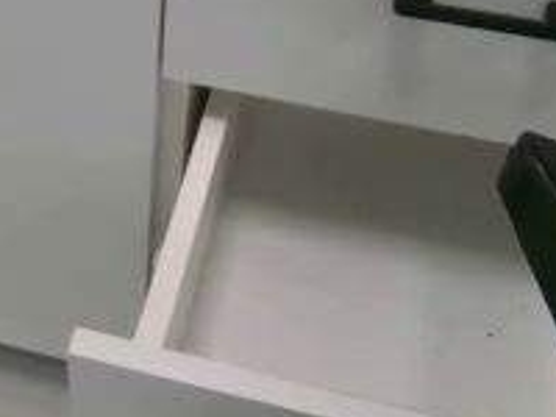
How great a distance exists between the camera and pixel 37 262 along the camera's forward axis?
2.653 ft

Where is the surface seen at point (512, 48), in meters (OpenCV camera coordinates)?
(0.135, -0.094, 0.574)

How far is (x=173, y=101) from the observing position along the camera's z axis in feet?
2.113

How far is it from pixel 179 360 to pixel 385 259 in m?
0.327

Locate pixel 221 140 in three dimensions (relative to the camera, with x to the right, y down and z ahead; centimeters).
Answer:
(-4.2, -4.8, 65.1)

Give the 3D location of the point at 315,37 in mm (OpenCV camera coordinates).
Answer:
(21, -106, 583)

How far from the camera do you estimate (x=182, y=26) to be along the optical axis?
0.591m

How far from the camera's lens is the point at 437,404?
0.698 m

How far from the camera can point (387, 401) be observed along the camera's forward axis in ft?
2.272

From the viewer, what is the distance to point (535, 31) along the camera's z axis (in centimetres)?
53.7

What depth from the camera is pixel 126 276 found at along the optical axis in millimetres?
806

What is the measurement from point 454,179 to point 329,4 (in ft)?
1.028

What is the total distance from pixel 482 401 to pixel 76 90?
1.227 ft

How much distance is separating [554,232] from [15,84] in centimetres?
57.7

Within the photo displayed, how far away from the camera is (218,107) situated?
0.663 metres

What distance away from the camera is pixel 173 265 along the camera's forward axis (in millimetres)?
575
